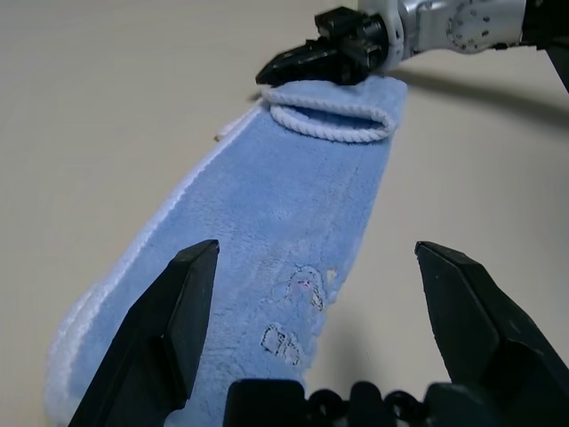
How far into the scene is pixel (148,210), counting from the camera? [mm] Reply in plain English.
The camera depth at pixel (148,210) is 205 mm.
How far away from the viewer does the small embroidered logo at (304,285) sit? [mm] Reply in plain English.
The camera's distance to the small embroidered logo at (304,285) comes out to 179 mm.
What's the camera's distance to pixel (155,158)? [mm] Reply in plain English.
From where the picture was taken, pixel (155,158) is about 236 mm away.
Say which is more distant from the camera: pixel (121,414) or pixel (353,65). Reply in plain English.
From the camera's viewpoint, the farther of pixel (121,414) and pixel (353,65) is pixel (353,65).
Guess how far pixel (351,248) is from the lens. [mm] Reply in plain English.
Looking through the camera, pixel (351,248) is about 202 mm away.
